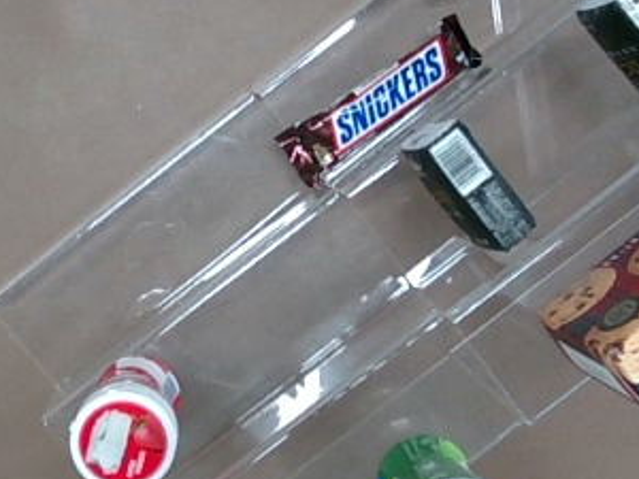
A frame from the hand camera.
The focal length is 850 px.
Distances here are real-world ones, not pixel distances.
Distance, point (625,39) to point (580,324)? 15.3 cm
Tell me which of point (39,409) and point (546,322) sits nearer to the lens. point (546,322)
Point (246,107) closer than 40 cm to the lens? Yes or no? no
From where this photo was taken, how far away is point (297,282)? 57.8 cm
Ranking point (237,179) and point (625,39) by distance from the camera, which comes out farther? point (237,179)
